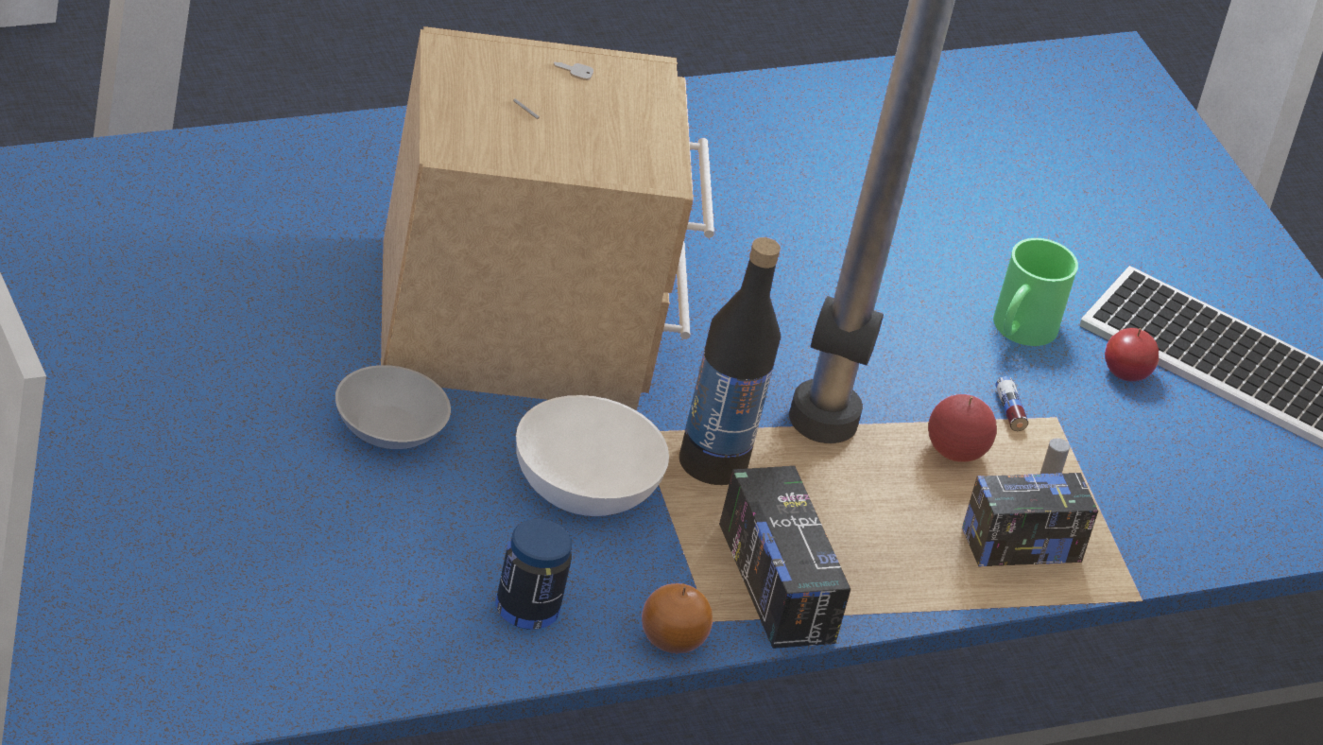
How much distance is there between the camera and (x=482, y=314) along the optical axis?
4887mm

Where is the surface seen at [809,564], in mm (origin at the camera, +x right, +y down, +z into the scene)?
(153, 199, 4714)

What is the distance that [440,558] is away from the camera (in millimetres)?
4741

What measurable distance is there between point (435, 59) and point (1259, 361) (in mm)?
1030

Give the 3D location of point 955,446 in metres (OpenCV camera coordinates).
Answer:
(0.321, 0.081, 4.969)

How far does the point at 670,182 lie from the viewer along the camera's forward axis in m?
4.81

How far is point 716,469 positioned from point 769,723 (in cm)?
102.3

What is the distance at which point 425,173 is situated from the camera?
4.76m

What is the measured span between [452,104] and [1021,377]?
0.75 meters

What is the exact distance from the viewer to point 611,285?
4868 millimetres

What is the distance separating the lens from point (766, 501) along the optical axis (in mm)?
4778

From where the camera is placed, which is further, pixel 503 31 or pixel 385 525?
pixel 503 31

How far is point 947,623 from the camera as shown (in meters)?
4.80

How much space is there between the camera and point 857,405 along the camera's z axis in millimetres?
4998

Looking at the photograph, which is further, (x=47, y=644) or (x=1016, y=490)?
(x=1016, y=490)

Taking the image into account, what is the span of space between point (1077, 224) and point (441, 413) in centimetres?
91.2

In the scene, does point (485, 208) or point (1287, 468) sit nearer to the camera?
point (485, 208)
